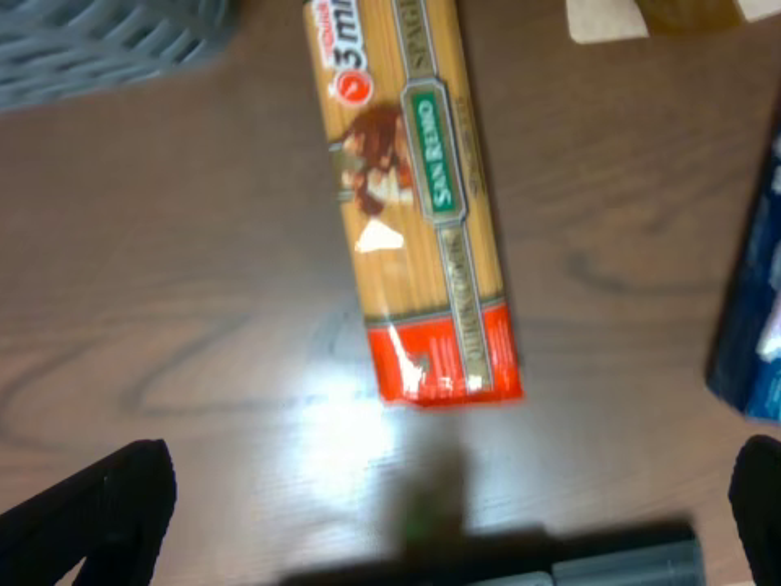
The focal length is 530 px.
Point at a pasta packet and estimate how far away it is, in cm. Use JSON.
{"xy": [391, 82], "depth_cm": 28.4}
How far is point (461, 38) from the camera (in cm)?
30.8
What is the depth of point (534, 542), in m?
0.374
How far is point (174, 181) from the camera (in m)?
0.325
